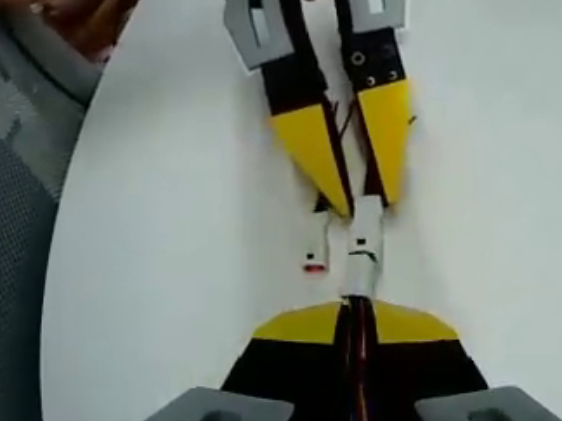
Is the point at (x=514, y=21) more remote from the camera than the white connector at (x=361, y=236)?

Yes

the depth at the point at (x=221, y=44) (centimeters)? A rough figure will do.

28 cm

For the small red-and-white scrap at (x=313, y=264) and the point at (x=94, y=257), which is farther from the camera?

The point at (x=94, y=257)

